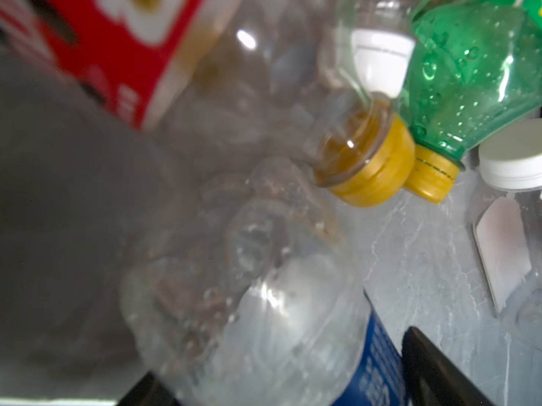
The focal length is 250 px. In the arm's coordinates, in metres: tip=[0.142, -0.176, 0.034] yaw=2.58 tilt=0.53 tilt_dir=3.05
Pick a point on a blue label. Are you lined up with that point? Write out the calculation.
Blue label: pixel (371, 403)
Spot straight below the gripper: (277, 305)
Error right in the picture ≈ 0.007 m
Error up in the picture ≈ 0.002 m
Picture right, in the arm's axes = (cos(yaw), sin(yaw)) = (cos(2.58), sin(2.58)) = (-0.846, 0.533)
Picture up, in the arm's axes = (-sin(yaw), cos(yaw)) = (-0.533, -0.846)
Move = error right × picture right + error up × picture up = 0.007 × (-0.846, 0.533) + 0.002 × (-0.533, -0.846) = (-0.007, 0.002) m
Goal = tip + move = (0.142, -0.176) + (-0.007, 0.002) = (0.135, -0.174) m
Length of the move = √((-0.007)² + 0.002²) = 0.007 m
Lined up (within 0.02 m)? 0.007 < 0.02, so yes
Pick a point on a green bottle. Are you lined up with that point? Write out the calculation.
Green bottle: pixel (506, 45)
Spot straight below the gripper: (277, 305)
Error right in the picture ≈ 0.070 m
Error up in the picture ≈ 0.099 m
Picture right, in the arm's axes = (cos(yaw), sin(yaw)) = (cos(2.58), sin(2.58)) = (-0.846, 0.533)
Picture up, in the arm's axes = (-sin(yaw), cos(yaw)) = (-0.533, -0.846)
Move = error right × picture right + error up × picture up = 0.070 × (-0.846, 0.533) + 0.099 × (-0.533, -0.846) = (-0.112, -0.046) m
Goal = tip + move = (0.142, -0.176) + (-0.112, -0.046) = (0.030, -0.222) m
Length of the move = √((-0.112)² + (-0.046)²) = 0.121 m
Lined up (within 0.02 m)? 0.121 ≥ 0.02, so no
